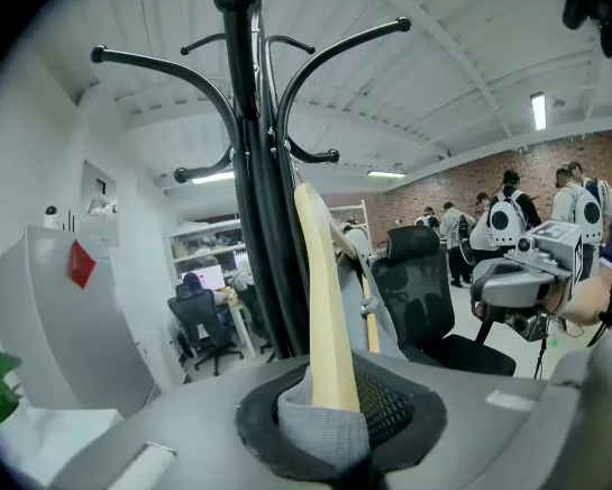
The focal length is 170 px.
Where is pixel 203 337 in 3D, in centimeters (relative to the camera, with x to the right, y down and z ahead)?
(-114.3, 97.7, 157.0)

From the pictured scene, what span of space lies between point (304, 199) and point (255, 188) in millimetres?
49

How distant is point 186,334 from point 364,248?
2582 mm

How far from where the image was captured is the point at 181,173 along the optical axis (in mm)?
197

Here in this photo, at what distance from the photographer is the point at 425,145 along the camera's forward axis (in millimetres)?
2442

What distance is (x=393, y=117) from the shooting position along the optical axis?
6.548 ft

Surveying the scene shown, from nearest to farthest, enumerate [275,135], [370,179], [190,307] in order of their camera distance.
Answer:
[275,135]
[190,307]
[370,179]

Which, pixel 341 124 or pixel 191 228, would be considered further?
pixel 191 228

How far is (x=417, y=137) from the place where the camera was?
2.405 metres

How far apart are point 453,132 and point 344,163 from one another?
7.302ft

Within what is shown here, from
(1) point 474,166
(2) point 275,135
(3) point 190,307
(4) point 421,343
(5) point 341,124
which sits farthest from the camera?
(1) point 474,166

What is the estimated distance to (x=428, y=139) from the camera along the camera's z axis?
8.200 ft

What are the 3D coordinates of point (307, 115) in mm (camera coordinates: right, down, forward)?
(-21, -1488, 1718)

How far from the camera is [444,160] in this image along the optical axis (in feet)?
9.606

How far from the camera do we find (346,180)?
3.977 m

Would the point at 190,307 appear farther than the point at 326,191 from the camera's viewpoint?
No

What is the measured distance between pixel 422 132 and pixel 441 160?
128.8 centimetres

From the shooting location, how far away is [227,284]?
2452 mm

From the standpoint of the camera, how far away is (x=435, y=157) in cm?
313.7

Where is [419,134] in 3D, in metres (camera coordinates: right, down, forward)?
(1.948, -2.049, 2.378)

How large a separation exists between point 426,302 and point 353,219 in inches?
132.92

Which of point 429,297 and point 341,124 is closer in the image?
point 429,297

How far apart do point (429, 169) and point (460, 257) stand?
7.757 feet
